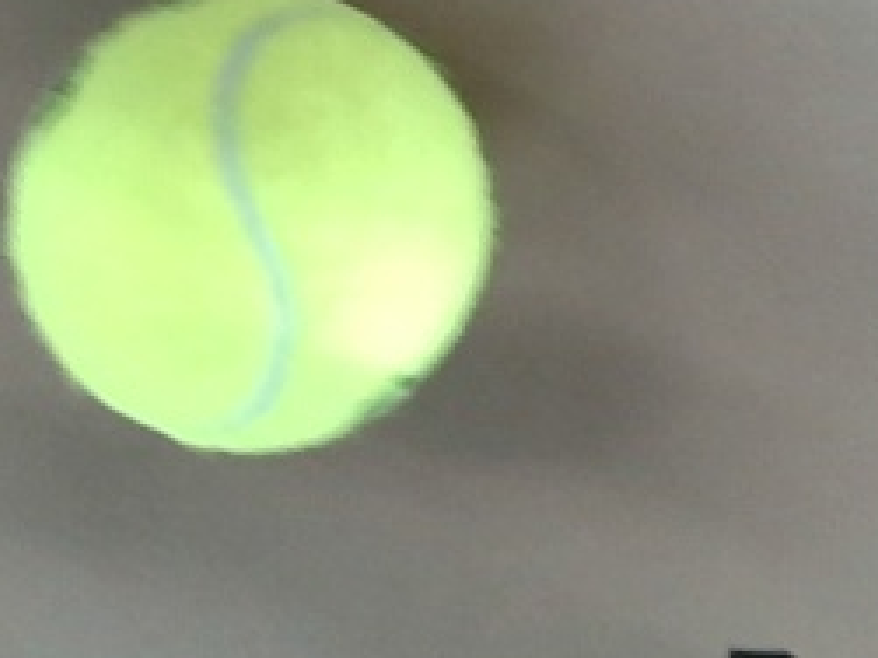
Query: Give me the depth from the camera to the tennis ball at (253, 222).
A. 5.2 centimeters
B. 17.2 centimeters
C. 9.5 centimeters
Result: B.
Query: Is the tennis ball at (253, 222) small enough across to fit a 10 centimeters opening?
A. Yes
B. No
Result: A.
